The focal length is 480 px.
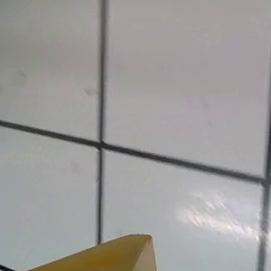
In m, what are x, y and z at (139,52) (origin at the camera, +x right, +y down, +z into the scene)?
(0.002, -0.043, 0.252)

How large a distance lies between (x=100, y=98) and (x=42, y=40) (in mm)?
52

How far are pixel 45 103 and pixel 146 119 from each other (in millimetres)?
72

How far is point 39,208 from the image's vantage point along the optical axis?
31.9 centimetres

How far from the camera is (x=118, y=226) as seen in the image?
0.934 feet

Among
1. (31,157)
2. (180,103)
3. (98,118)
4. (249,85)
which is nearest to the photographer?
(249,85)

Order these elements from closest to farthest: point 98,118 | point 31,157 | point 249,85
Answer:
point 249,85, point 98,118, point 31,157

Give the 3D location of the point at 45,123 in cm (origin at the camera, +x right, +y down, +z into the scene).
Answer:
(-5.3, -0.8, 30.1)

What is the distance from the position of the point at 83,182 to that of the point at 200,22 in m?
0.12

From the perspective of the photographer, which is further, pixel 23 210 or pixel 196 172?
pixel 23 210

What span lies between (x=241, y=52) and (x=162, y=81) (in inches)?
1.85

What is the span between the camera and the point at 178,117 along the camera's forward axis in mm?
246

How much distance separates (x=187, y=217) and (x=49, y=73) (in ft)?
0.38

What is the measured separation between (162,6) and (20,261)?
19.8cm

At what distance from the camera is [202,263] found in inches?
10.08

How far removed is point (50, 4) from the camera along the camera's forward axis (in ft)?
0.92

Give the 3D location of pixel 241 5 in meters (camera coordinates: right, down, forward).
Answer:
(0.048, -0.060, 0.213)

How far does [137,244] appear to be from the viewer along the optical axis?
0.09m

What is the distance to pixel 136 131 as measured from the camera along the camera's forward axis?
0.26m

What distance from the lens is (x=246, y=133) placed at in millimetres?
226

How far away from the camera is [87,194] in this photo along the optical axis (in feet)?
0.96

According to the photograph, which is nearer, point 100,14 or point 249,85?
point 249,85
